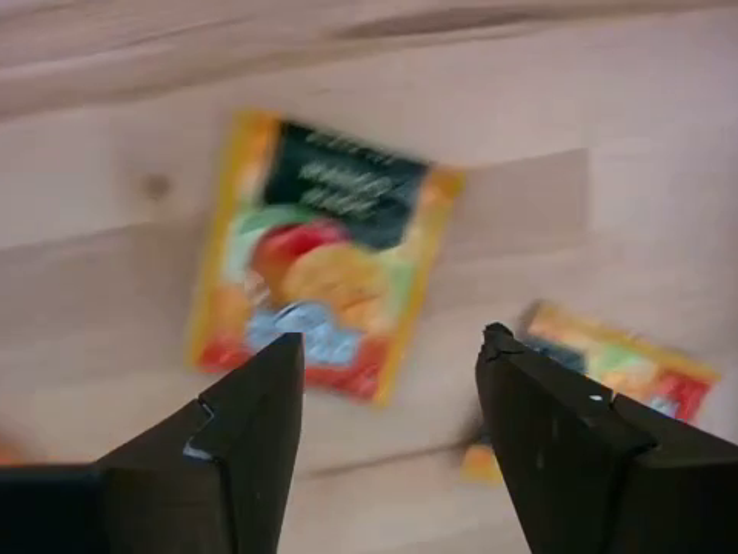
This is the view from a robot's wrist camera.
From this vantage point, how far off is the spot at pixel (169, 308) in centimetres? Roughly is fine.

14

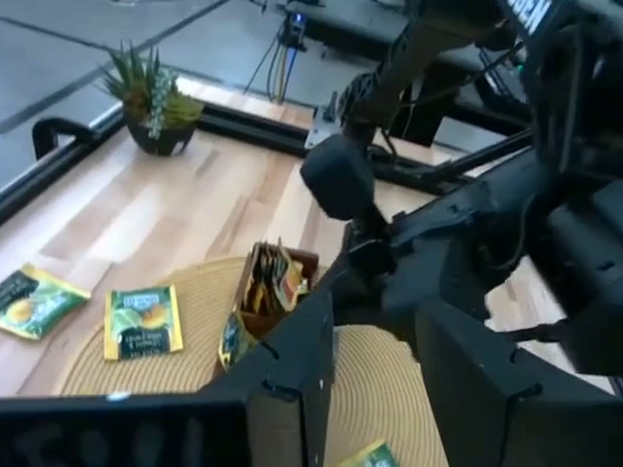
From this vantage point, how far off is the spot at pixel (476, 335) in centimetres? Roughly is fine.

8

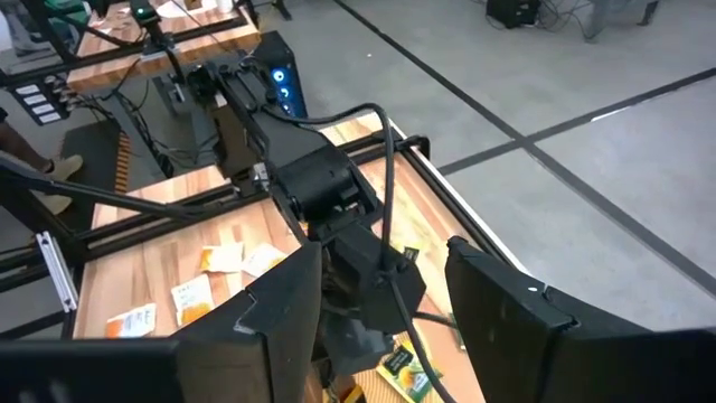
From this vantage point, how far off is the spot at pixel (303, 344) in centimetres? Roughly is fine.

8

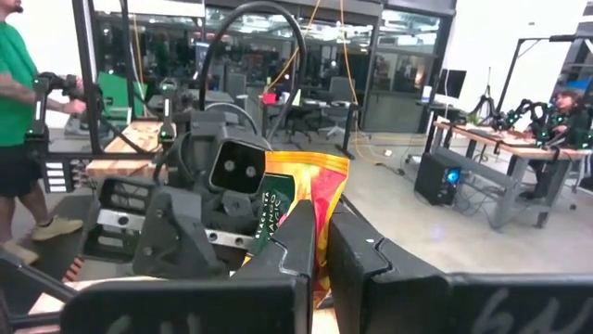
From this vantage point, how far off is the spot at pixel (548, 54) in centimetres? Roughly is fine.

356

